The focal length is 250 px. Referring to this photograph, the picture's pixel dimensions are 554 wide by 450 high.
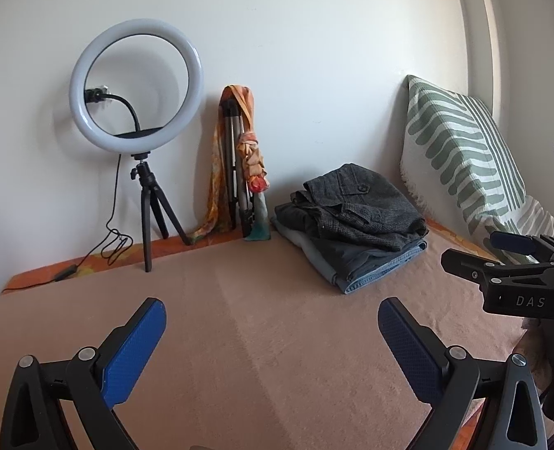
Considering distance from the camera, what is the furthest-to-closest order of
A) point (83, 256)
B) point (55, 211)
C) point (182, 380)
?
point (83, 256), point (55, 211), point (182, 380)

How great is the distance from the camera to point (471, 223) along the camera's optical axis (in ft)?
1.760

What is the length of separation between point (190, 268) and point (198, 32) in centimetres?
49.0

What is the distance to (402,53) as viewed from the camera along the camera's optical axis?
603 mm

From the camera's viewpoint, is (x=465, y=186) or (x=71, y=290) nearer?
(x=71, y=290)

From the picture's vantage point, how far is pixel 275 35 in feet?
1.525

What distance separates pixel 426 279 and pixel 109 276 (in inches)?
24.20

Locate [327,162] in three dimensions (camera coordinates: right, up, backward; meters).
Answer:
(0.138, 0.167, -0.664)

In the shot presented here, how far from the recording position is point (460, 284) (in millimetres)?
380

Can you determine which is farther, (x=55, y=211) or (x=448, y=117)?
(x=448, y=117)

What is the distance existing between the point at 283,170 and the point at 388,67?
0.468 meters

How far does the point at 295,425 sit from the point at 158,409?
0.152 m

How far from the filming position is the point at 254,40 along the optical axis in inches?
17.89

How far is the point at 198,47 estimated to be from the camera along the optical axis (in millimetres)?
418

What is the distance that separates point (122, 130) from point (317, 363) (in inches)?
21.33

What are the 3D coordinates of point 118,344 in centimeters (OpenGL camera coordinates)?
(-5.6, -4.2, -7.0)

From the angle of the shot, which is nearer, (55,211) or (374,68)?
(55,211)

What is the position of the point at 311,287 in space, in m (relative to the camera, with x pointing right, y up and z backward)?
(0.056, -0.103, -0.409)

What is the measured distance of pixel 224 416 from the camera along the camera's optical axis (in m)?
0.210

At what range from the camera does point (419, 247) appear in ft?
1.509

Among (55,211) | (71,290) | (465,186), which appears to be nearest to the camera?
(71,290)

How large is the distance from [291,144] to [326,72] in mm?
215

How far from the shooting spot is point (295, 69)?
0.520 meters
